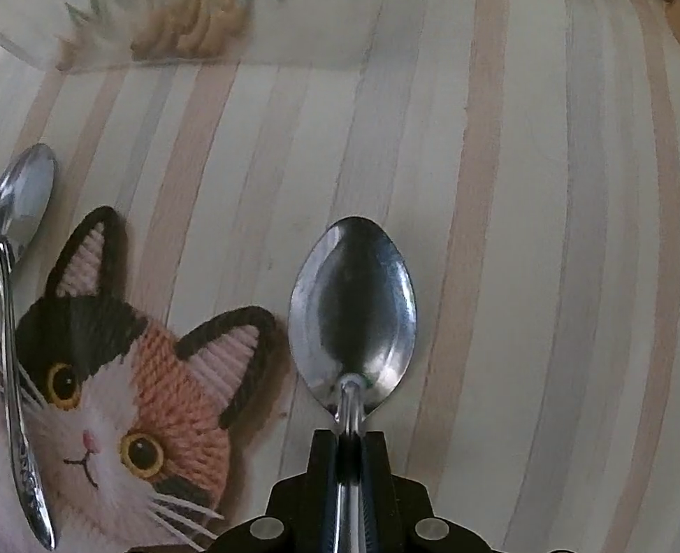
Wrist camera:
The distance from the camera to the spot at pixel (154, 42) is 0.131 m.
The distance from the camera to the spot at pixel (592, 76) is 0.140 m.
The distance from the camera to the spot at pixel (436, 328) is 0.126 m.
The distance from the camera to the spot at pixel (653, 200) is 0.133 m.
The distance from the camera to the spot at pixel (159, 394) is 0.122 m.
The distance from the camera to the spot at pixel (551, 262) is 0.129 m.
